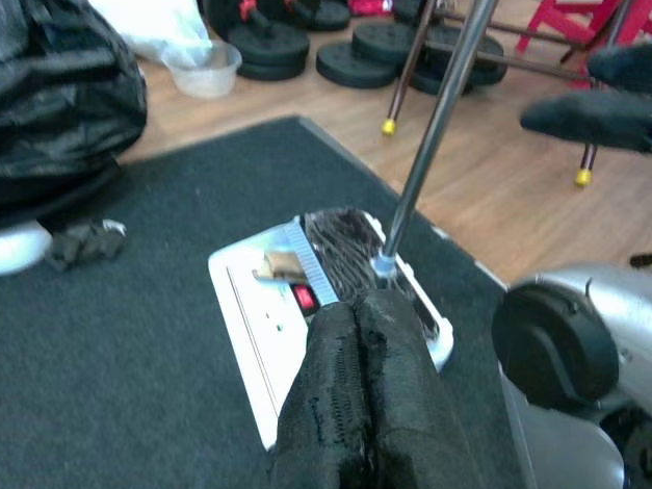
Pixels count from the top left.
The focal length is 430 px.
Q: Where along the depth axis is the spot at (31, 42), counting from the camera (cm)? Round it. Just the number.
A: 62
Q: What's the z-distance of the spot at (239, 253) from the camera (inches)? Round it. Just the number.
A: 23
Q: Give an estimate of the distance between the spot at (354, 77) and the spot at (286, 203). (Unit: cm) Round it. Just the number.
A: 45
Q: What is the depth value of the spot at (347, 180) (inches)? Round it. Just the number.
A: 31
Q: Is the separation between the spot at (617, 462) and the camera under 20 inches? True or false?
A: true
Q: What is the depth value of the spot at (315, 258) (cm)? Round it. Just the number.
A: 53
